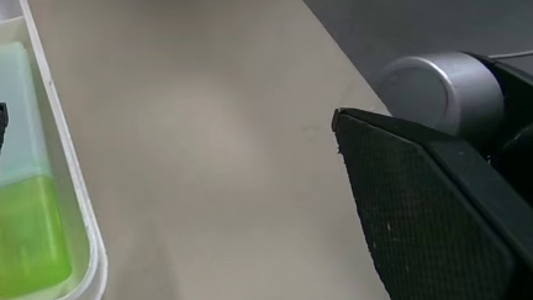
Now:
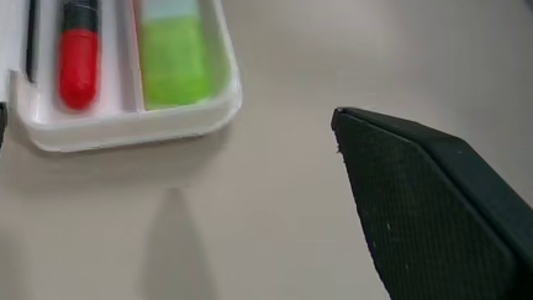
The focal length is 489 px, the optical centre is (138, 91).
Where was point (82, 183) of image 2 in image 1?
out of view
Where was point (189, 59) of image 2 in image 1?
[41, 235]
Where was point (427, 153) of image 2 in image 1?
on the gripper
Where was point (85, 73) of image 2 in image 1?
out of view
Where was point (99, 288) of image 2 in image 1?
out of view
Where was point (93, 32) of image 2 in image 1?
out of view
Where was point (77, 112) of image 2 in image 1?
out of view
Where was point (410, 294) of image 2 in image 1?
on the gripper
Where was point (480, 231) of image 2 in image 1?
on the gripper
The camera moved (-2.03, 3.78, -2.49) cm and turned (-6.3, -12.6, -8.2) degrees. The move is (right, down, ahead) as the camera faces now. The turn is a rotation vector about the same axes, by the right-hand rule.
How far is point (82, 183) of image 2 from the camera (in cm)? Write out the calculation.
Match in image 1: out of view, so can't triangulate
Depth by eye ≈ 18.3 cm
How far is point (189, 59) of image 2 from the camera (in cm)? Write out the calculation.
Match in image 1: (41, 235)
Lens distortion: small
Without the rotation = (41, 235) rotated by (6.3, 12.6, 8.2) degrees = (136, 169)
Disparity in y = 169 - 59 = 110 px
Pixels from centre = 169 - 91 = 78 px
Depth = (focal length × move down - pixels from centre × move ahead) / disparity = (489 × 3.78 - 78 × (-2.49)) / 110 = (1848.42 - (-194.22)) / 110 = 2042.64 / 110 = 18.6 cm
